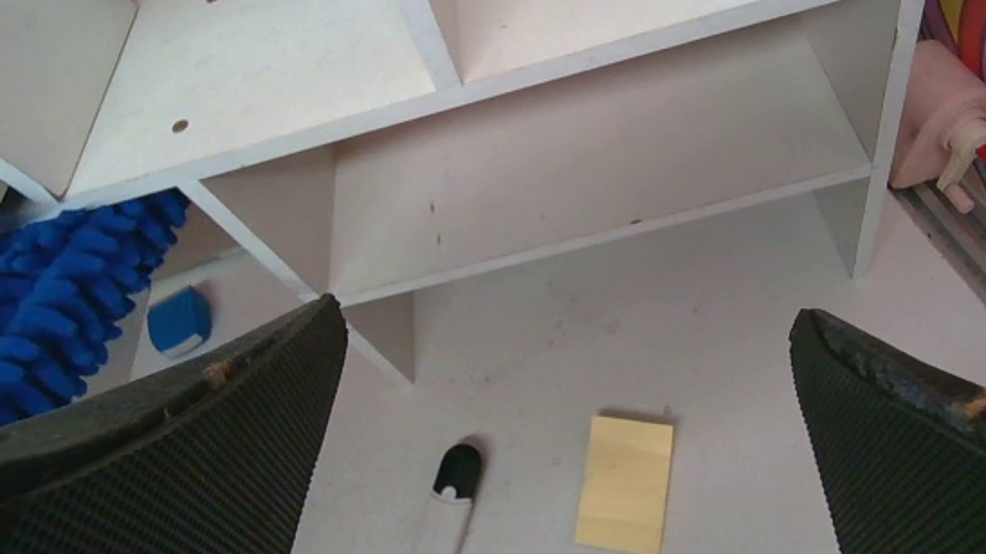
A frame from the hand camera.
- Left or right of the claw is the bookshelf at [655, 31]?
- right
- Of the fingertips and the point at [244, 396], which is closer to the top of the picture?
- the fingertips
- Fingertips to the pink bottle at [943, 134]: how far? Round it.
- 16 inches
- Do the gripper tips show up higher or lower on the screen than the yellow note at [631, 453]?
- higher
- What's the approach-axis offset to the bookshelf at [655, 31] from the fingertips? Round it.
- 6 inches
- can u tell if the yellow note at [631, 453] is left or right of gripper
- right
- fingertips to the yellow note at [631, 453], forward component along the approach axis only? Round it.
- 4 inches
